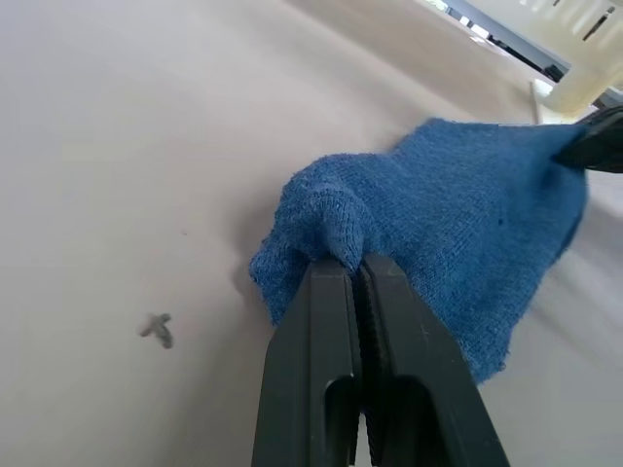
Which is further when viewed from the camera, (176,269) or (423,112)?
(423,112)

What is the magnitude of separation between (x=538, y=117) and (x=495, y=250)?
0.249 m

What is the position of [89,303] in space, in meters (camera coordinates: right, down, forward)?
(-0.049, 0.015, 0.083)

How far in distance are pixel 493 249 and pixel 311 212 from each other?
0.069 m

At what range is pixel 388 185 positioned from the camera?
0.412 feet

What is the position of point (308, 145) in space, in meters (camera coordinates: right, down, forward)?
(-0.001, -0.034, 0.145)

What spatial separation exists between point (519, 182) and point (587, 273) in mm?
62

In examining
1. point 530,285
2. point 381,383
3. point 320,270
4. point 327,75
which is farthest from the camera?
point 327,75

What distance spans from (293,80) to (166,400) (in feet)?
0.501

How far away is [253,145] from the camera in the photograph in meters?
0.132

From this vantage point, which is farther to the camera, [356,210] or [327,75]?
[327,75]

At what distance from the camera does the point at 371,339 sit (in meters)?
0.068

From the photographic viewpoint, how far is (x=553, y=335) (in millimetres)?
129

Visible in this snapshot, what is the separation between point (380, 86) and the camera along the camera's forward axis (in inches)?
8.82

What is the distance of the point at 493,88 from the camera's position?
32.3 centimetres

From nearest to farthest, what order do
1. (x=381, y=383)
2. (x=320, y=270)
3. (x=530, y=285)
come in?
(x=381, y=383) < (x=320, y=270) < (x=530, y=285)

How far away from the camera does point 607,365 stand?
0.431ft

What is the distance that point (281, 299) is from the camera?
98 millimetres

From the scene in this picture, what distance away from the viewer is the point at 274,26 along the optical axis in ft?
0.724

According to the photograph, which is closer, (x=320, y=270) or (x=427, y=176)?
(x=320, y=270)

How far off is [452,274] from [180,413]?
0.081m

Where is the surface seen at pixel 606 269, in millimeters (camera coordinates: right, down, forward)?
(145, 17, 186)

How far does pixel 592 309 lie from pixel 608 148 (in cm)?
7.7
